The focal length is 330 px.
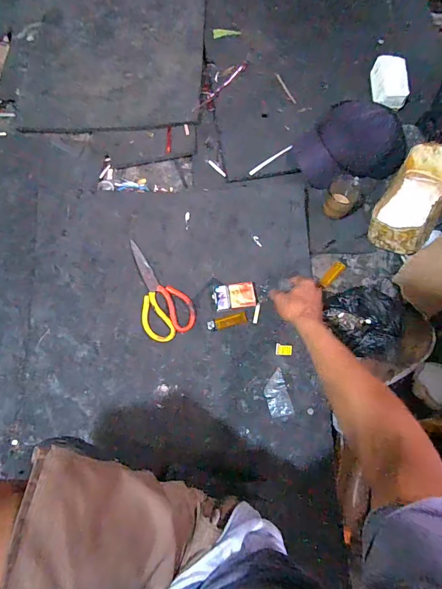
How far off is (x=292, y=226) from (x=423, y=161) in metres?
0.29

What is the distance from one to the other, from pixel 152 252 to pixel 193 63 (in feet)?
1.60

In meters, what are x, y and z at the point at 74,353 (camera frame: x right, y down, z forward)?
(-0.305, 0.122, 0.693)

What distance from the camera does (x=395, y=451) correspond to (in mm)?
325

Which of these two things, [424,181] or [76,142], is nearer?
[424,181]

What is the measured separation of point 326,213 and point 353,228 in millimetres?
67

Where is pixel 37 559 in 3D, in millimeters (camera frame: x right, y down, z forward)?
(-155, 224, 282)

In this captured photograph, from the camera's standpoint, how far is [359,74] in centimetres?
79.9

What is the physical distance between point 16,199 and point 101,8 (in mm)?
547

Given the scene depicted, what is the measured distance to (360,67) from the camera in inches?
31.74

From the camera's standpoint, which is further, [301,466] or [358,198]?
[358,198]

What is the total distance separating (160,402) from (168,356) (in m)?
0.09

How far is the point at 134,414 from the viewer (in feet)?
2.22

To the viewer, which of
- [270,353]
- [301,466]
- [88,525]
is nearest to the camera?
[88,525]

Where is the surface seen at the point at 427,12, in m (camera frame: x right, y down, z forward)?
(0.530, -0.724, 0.855)

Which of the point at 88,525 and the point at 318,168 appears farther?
the point at 318,168

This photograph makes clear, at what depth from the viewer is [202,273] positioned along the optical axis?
0.74m

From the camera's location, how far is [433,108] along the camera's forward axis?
75.1 cm

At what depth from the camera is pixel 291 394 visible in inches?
25.62

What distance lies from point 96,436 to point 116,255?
0.38m

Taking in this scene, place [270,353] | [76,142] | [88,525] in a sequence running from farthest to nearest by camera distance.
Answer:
[76,142], [270,353], [88,525]

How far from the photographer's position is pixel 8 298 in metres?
0.71

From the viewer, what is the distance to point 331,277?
0.71m
